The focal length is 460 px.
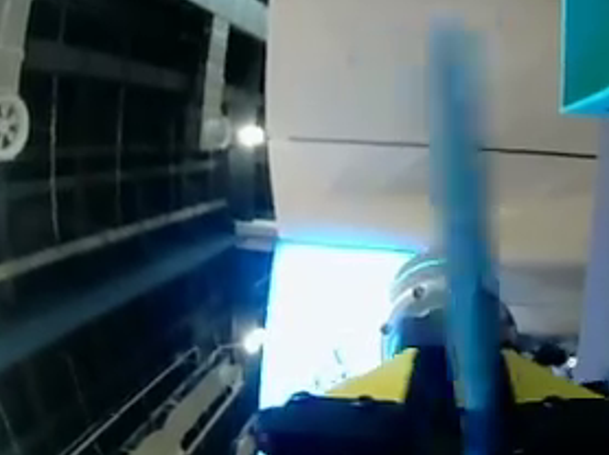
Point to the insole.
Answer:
(463,261)

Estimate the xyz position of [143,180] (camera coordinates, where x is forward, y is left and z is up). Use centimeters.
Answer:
(528.5, 196.1, 50.0)

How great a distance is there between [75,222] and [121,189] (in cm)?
72.7

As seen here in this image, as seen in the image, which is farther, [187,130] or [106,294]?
[187,130]

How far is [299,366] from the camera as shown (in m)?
1.980

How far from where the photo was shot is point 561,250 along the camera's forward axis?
1.871 m

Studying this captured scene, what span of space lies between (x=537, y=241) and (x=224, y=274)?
517.3 centimetres

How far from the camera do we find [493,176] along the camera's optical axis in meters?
1.834

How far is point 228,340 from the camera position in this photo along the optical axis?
6665 millimetres

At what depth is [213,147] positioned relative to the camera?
6.092m

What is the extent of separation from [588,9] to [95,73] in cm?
479.0

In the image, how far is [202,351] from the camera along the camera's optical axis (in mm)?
6211

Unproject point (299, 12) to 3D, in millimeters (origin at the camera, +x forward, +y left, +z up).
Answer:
(1809, 68, 893)

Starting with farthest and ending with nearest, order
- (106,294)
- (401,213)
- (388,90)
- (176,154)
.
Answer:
(176,154) > (106,294) > (401,213) > (388,90)

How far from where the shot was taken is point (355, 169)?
6.641ft

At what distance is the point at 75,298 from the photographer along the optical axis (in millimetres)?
4453

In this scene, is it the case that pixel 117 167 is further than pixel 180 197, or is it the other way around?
pixel 180 197

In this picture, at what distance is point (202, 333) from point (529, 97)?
5.513m
